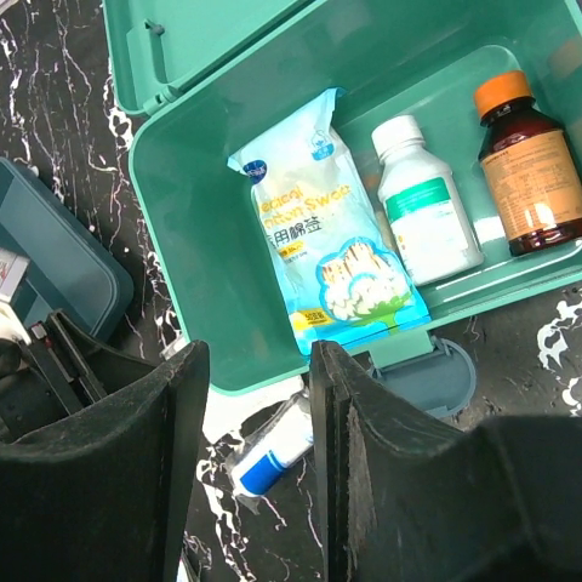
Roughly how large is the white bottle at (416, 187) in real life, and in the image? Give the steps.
True size ≈ 10.0 cm
Edges: (390, 119), (449, 275)
Size in pixels = √((449 − 390)² + (275 − 119)²) = 167 px
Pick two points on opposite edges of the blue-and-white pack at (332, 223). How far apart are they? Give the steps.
True size ≈ 7.1 cm
Edges: (269, 249), (372, 207)
Size in pixels = √((372 − 269)² + (249 − 207)²) = 111 px
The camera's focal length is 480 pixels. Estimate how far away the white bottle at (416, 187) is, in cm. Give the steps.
Distance from the camera = focal length × true size / size in pixels = 480 × 10.0 / 167 = 28.7 cm
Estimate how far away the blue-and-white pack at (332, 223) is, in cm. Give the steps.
Distance from the camera = focal length × true size / size in pixels = 480 × 7.1 / 111 = 30.7 cm
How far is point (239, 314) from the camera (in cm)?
30.6
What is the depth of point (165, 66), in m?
0.30
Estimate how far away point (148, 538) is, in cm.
8.0
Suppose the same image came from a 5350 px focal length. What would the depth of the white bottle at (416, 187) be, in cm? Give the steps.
Distance from the camera = focal length × true size / size in pixels = 5350 × 10.0 / 167 = 320.4 cm
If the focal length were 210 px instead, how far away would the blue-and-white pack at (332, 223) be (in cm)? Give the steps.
Distance from the camera = focal length × true size / size in pixels = 210 × 7.1 / 111 = 13.4 cm
